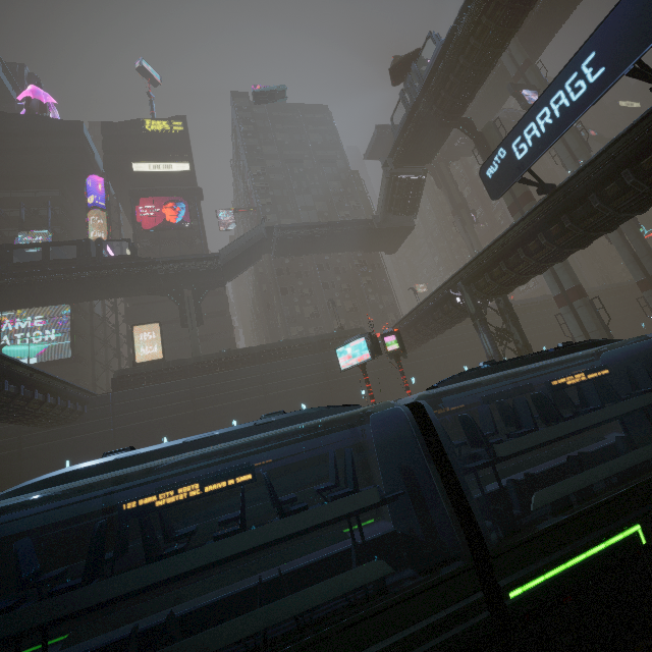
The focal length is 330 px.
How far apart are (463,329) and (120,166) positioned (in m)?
51.1

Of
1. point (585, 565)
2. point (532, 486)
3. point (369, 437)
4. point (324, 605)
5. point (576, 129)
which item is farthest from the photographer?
point (576, 129)

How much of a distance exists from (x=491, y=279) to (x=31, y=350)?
45.1m

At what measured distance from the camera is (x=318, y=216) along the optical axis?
1977 inches

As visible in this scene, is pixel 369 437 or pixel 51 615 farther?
pixel 369 437

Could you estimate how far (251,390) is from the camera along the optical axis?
95.5 feet

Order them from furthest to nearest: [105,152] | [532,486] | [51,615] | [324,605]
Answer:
[105,152]
[532,486]
[324,605]
[51,615]

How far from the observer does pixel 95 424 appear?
2541 cm

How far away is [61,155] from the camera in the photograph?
4472cm

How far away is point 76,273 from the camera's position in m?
29.9

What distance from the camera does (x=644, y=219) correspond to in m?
61.6

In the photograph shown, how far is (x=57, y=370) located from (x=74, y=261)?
1344 centimetres

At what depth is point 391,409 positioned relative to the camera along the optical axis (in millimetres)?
6812

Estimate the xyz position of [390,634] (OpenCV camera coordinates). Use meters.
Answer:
(0.93, 4.41, 4.67)

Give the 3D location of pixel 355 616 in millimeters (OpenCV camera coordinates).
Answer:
(408, 4092, 4586)

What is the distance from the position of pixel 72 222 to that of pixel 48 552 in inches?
1986

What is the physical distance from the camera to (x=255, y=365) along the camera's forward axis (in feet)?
99.8

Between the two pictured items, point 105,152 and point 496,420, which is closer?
point 496,420

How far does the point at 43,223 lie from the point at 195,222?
1819 cm

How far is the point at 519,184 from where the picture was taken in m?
28.0

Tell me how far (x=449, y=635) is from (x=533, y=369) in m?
14.8

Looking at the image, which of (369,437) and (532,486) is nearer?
(532,486)

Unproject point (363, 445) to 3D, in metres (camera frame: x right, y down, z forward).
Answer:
(1.41, 4.55, 12.38)
